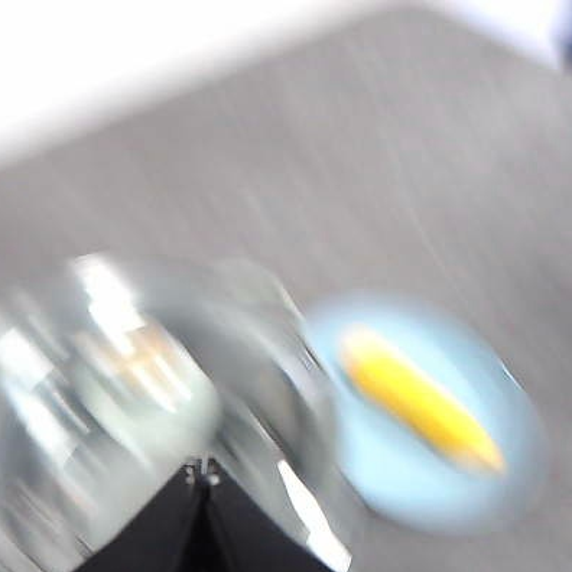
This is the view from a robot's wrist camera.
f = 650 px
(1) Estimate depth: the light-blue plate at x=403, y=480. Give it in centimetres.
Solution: 53.0 cm
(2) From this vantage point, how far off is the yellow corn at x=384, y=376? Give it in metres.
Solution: 0.563 m
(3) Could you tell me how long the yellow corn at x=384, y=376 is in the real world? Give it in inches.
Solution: 6.8 in
